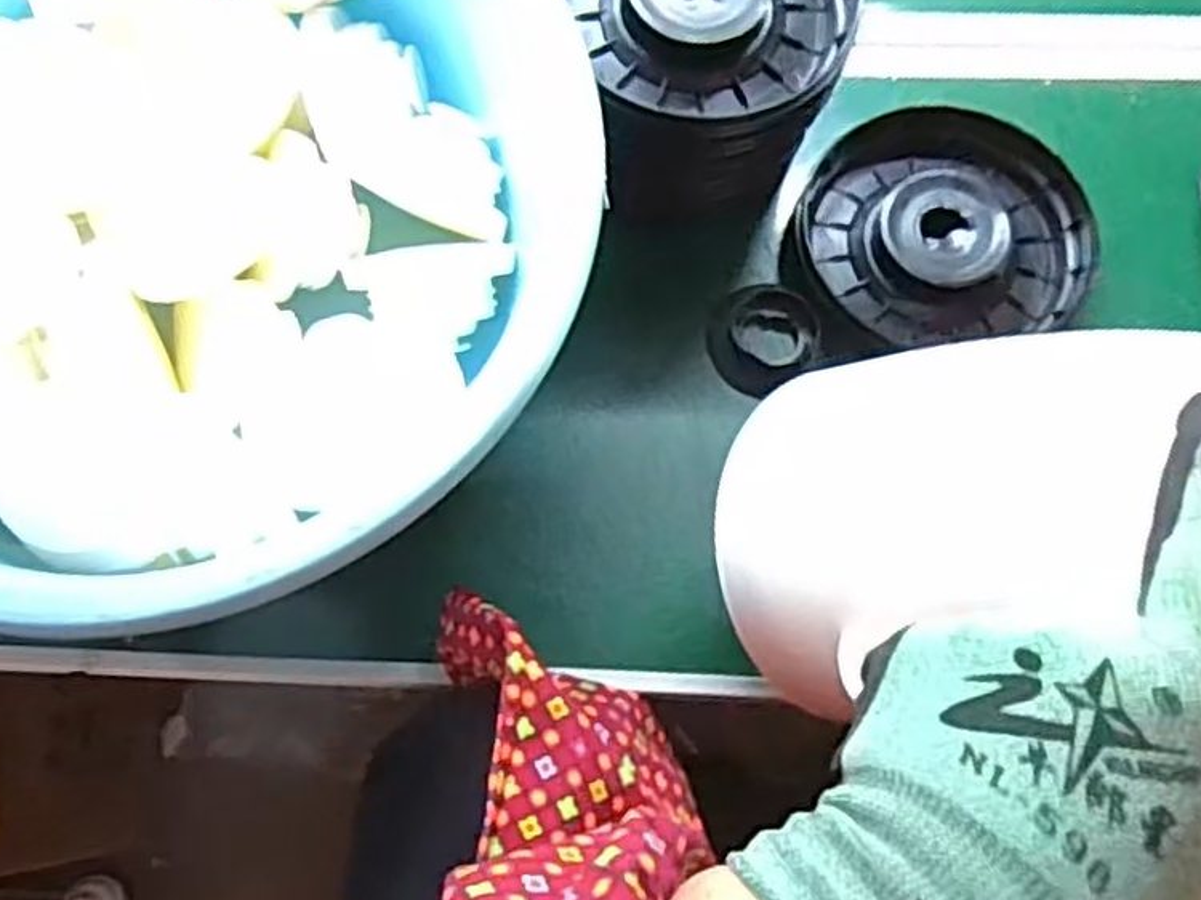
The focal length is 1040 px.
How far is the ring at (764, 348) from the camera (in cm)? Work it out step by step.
Edges: (714, 367), (812, 309)
Physical size: about 5.8 cm
Apparent size = sqrt((812 - 714)^2 + (367 - 309)^2) = 114 px
Distance from the camera = focal length * physical size / apparent size = 1040 * 5.8 / 114 = 52.9 cm
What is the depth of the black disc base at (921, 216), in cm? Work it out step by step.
Edges: (780, 245), (1100, 245)
Physical size: about 16.6 cm
Apparent size = 1100 - 780 = 320 px
Distance from the camera = focal length * physical size / apparent size = 1040 * 16.6 / 320 = 54.0 cm
